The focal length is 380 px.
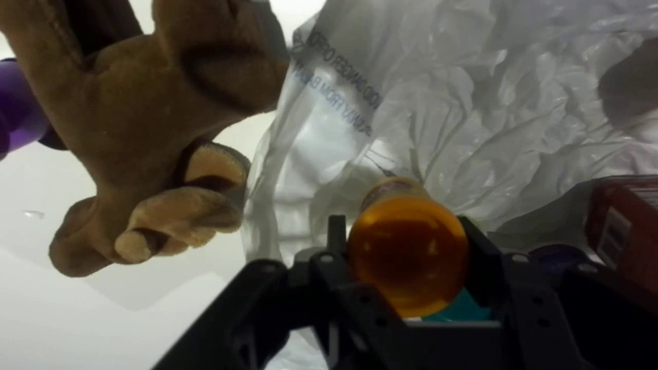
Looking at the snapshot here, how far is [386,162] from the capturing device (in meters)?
0.21

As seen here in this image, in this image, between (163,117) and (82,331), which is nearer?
(163,117)

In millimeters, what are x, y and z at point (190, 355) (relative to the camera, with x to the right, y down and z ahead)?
(-31, 37, 83)

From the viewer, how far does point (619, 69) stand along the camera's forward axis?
0.581 feet

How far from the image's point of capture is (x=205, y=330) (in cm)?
9.1

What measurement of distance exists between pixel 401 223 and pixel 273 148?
6.5 centimetres

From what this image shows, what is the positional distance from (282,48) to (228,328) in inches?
5.85

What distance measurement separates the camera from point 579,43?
0.17 metres

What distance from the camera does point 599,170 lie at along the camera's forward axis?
0.655 feet

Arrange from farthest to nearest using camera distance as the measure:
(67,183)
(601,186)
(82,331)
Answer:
1. (82,331)
2. (67,183)
3. (601,186)

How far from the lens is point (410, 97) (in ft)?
0.63

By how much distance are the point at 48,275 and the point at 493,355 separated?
0.34m

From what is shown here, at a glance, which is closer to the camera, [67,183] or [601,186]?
[601,186]

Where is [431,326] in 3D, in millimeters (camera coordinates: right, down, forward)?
(26, 35, 96)

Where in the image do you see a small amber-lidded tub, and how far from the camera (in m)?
(408, 257), 0.144 m

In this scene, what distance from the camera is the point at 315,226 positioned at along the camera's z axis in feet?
0.61

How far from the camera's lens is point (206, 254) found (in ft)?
0.89

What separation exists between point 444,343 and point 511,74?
14.3 centimetres
